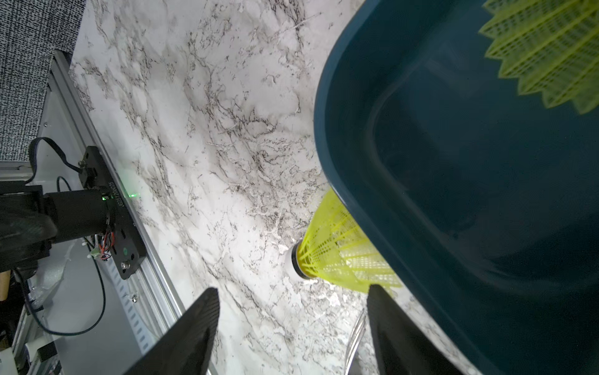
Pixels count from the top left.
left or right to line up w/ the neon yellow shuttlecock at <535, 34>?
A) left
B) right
B
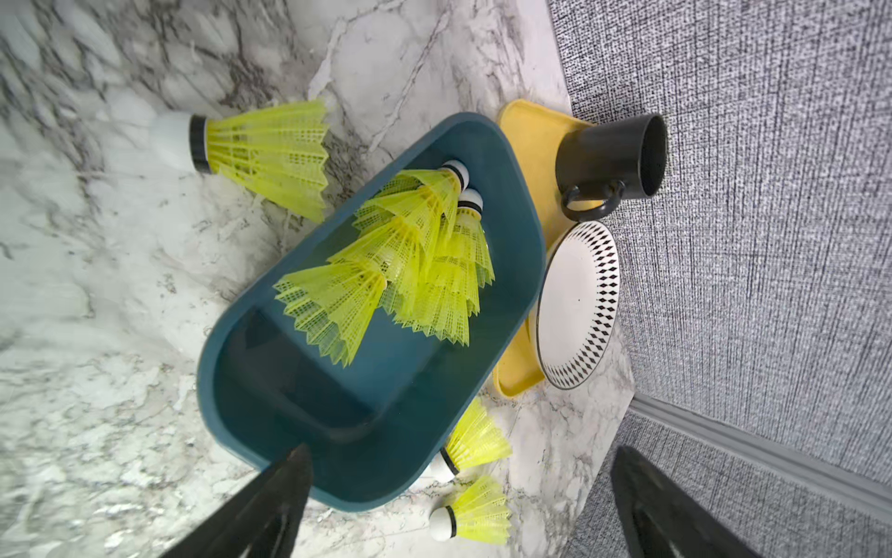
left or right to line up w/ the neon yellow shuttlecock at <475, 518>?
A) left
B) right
B
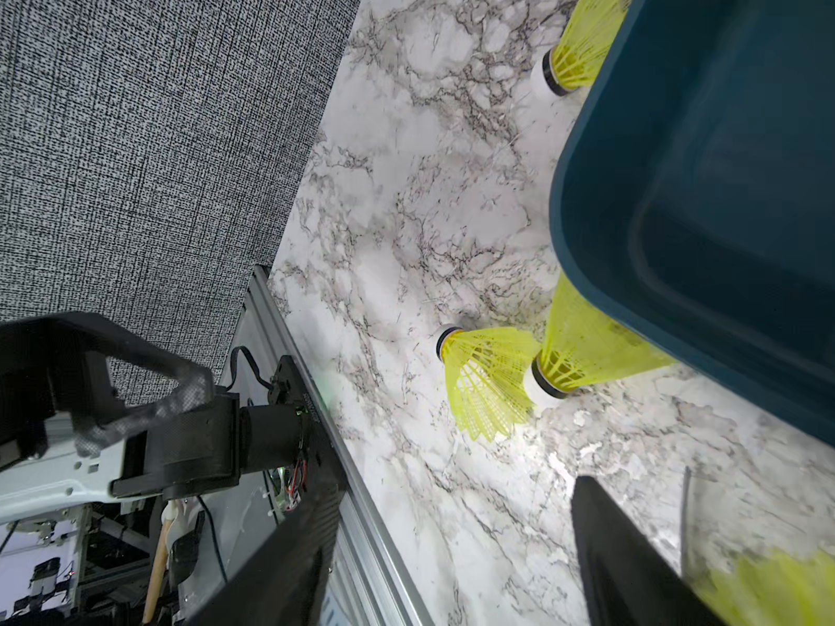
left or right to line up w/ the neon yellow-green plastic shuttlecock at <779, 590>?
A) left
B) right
B
